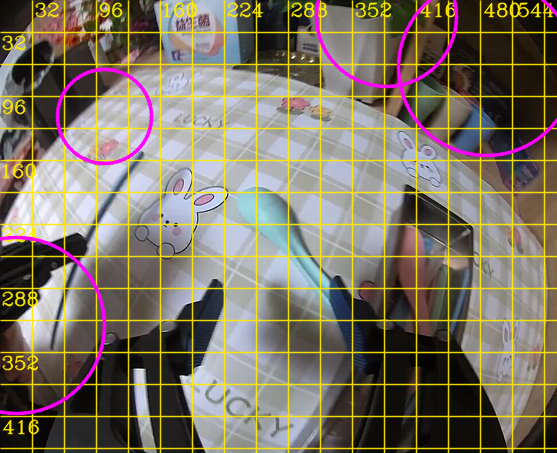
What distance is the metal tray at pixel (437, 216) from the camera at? 16.7 centimetres.
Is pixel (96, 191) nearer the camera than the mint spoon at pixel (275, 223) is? No.
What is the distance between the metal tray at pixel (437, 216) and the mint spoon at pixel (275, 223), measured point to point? 16.0 centimetres.
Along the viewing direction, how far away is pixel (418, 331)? 13.0 centimetres.
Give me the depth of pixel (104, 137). 26.4 centimetres.
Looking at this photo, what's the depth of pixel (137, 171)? 22.3 centimetres.
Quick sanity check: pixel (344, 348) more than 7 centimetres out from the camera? Yes.
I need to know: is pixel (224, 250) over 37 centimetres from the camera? No.
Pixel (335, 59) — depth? 26.1 centimetres.
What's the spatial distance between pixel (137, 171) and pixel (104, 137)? 16.2 centimetres.
